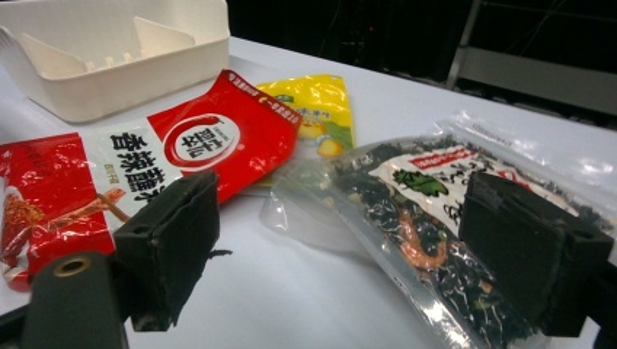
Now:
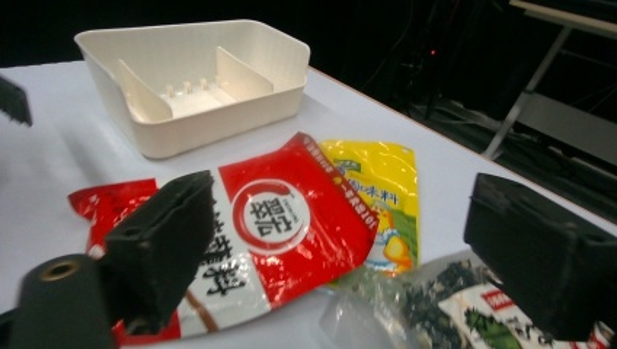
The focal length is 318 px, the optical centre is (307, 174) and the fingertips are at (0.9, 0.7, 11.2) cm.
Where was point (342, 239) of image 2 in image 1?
[271, 141]
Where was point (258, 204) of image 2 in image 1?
[189, 137]
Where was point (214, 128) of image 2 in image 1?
[139, 85]
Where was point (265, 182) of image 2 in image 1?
[195, 118]
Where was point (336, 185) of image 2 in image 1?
[263, 102]
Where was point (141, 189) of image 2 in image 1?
[60, 140]
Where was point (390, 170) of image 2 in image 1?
[321, 95]
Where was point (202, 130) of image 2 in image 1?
[126, 87]
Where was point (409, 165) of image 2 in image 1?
[339, 88]
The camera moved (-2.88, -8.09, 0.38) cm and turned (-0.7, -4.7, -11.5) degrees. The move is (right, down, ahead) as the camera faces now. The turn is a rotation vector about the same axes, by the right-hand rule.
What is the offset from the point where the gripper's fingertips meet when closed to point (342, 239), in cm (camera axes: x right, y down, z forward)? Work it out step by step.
Same point in image 1: (271, 141)
Lens distortion: small
Corrected for the turn = (271, 141) rotated by (0.7, 4.7, 11.5) degrees = (305, 133)
Disparity in y = 133 - 239 = -106 px
Pixels from centre = 133 - 174 = -41 px
Depth = (focal length × move down - pixels from centre × move ahead) / disparity = (318 × (-8.09) - (-41) × 0.38) / (-106) = (-2572.62 - (-15.58)) / (-106) = -2557.04 / (-106) = 24.1 cm
Right of the camera = (x - centre x) × depth / focal length = (342 - 307) × 24.1 / 318 = 2.7 cm
Down from the camera = (y - centre y) × depth / focal length = (239 - 174) × 24.1 / 318 = 4.9 cm
From the fingertips = (right, down, depth) - fingertips = (2.7, 4.9, 24.1) - (0.9, 0.7, 11.2) = (1.8, 4.2, 12.9) cm
Between the fingers? no
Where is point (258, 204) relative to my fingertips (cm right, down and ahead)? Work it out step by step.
Same point in image 1: (189, 137)
Lens distortion: small
Corrected for the turn = (189, 137) rotated by (0.7, 4.7, 11.5) degrees = (227, 114)
Disparity in y = 114 - 204 = -90 px
Pixels from centre = 114 - 174 = -60 px
Depth = (focal length × move down - pixels from centre × move ahead) / disparity = (318 × (-8.09) - (-60) × 0.38) / (-90) = (-2572.62 - (-22.8)) / (-90) = -2549.82 / (-90) = 28.3 cm
Right of the camera = (x - centre x) × depth / focal length = (258 - 307) × 28.3 / 318 = -4.4 cm
Down from the camera = (y - centre y) × depth / focal length = (204 - 174) × 28.3 / 318 = 2.7 cm
From the fingertips = (right, down, depth) - fingertips = (-4.4, 2.7, 28.3) - (0.9, 0.7, 11.2) = (-5.3, 2.0, 17.1) cm
Between the fingers? no
